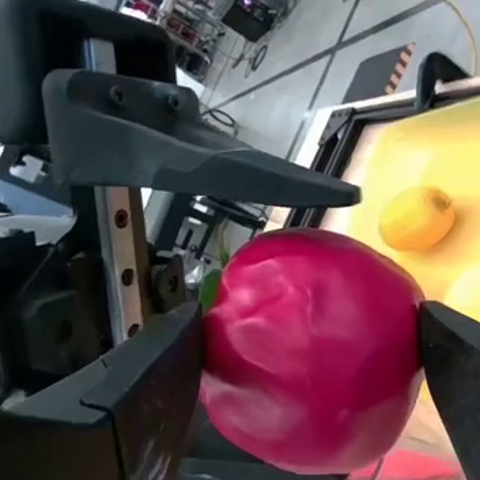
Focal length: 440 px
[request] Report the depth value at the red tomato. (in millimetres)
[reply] 95 mm.
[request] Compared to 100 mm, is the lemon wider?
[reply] No.
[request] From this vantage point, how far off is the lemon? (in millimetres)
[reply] 422 mm.
